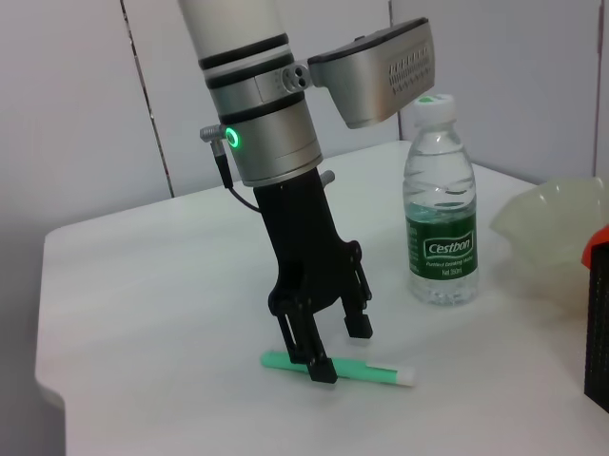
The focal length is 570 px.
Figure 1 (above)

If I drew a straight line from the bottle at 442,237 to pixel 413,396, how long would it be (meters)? 0.13 m
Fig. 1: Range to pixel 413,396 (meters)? 0.41 m
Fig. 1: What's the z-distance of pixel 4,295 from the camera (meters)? 0.85 m
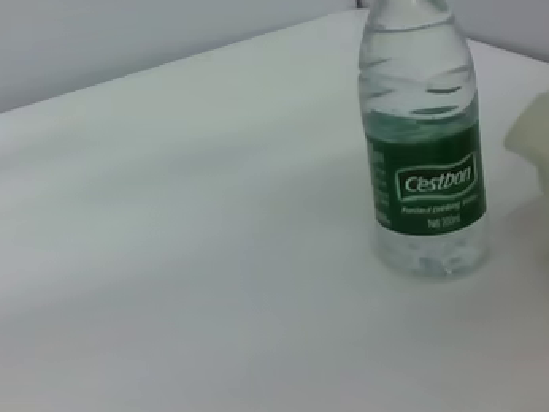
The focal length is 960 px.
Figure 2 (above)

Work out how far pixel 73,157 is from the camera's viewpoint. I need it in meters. 0.76 m
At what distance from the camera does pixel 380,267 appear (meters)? 0.54 m
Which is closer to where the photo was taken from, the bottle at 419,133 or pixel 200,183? the bottle at 419,133
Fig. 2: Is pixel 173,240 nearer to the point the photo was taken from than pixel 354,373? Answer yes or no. no
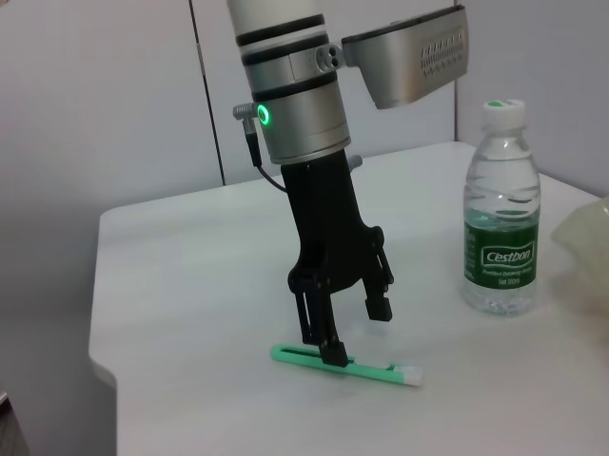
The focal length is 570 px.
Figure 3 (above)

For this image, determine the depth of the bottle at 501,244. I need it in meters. 0.46 m
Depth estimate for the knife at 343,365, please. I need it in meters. 0.42 m
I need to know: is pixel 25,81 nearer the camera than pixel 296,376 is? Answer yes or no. no
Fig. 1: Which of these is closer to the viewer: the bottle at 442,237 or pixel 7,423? the bottle at 442,237
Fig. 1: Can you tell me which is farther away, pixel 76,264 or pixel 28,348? pixel 28,348
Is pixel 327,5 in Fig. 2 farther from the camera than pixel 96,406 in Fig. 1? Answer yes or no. yes
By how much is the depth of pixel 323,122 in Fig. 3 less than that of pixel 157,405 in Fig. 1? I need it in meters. 0.07 m
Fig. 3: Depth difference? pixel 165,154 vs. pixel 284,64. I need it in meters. 0.52 m
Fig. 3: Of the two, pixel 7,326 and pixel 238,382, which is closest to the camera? pixel 238,382
